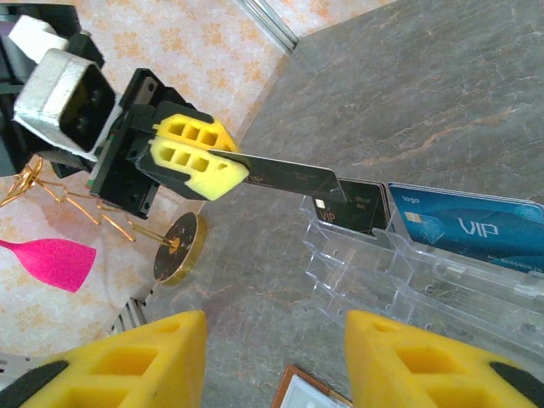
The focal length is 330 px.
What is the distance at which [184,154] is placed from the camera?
0.219 meters

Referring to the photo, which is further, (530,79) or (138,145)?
(530,79)

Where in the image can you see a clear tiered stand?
[408, 272]

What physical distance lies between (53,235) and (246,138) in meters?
0.435

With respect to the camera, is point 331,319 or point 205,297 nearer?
point 331,319

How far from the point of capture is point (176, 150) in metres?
0.218

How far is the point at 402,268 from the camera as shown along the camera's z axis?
248 mm

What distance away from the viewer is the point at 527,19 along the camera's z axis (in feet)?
1.144

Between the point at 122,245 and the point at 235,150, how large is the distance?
0.610 m

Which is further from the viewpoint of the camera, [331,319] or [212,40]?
[212,40]

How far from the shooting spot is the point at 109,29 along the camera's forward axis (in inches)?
25.18

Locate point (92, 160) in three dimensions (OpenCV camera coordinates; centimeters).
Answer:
(-13.0, -2.9, 23.4)

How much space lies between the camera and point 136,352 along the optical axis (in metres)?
0.071

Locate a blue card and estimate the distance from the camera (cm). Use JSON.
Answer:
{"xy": [476, 224], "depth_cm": 18.5}

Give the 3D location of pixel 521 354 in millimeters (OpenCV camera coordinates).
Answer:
(166, 104, 223)

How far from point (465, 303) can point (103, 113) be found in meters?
0.291

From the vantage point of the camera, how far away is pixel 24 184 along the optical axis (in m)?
0.505

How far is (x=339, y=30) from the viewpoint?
0.650m

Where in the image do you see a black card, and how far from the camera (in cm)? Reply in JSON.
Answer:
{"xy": [353, 206], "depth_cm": 26.7}

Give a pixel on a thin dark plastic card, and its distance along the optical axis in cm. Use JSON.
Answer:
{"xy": [289, 178], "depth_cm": 21.1}

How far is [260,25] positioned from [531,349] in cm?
80.3
